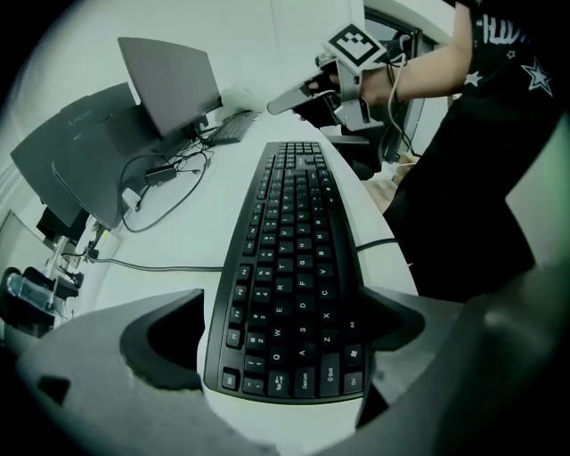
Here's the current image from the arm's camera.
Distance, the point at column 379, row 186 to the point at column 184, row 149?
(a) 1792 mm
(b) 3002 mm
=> a
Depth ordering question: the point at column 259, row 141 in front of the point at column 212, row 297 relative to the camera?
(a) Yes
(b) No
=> b
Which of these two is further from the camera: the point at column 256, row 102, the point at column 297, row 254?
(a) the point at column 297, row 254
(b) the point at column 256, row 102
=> b
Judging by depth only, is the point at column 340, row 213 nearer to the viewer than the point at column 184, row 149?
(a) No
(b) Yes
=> b
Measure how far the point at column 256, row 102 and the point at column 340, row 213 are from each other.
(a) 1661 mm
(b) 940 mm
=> b
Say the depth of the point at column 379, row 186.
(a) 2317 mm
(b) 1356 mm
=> b
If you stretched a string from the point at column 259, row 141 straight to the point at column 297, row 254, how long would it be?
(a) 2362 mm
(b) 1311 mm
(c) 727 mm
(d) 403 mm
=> d
